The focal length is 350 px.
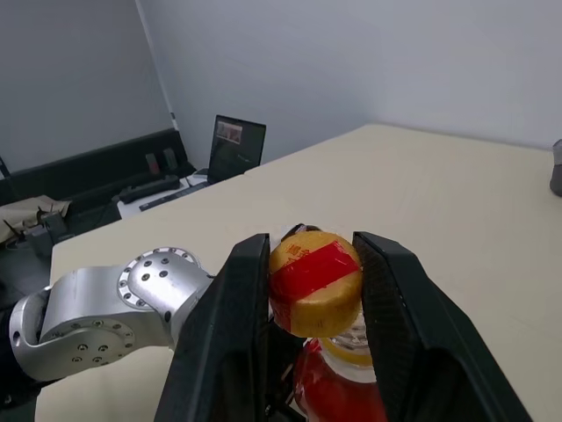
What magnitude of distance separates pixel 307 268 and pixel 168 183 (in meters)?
1.199

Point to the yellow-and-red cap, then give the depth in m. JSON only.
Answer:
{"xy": [315, 281], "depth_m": 0.087}

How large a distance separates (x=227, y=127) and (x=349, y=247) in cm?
105.0

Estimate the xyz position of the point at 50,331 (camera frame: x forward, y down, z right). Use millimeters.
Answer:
(206, 72, -136)

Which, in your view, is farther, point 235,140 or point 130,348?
point 235,140

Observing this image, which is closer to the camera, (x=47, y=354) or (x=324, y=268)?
(x=324, y=268)

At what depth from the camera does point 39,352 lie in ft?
0.684

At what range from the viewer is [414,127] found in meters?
0.822

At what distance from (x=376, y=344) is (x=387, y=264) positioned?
0.019 meters

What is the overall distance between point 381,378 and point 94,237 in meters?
0.639

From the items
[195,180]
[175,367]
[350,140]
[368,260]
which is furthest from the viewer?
[195,180]

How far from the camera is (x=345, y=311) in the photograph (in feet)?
0.285

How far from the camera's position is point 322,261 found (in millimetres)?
91

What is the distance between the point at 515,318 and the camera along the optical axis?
0.993 feet

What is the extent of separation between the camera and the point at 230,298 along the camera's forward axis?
0.219 ft

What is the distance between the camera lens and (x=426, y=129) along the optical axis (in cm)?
79.6

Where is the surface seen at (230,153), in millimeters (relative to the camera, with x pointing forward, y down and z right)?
(1077, -179, -145)

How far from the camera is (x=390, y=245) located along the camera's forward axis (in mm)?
83
